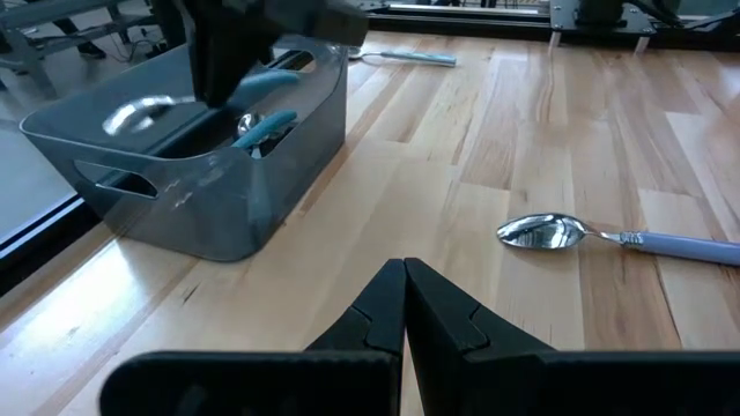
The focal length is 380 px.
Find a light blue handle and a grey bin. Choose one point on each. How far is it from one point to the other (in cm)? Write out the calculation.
Light blue handle: at (705, 250), depth ~ 21.7 cm
Grey bin: at (222, 198), depth ~ 20.3 cm
Offset across the image ~ 27.8 cm
Depth offset = 21.7 - 20.3 = 1.4 cm
Total distance = sqrt(offset across the image**2 + depth offset**2) = sqrt(27.8**2 + 1.4**2) = 27.8 cm
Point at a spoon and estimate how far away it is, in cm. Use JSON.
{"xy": [550, 231], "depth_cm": 23.5}
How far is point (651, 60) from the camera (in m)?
0.47
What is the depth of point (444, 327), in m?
0.07
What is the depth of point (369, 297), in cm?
7.7
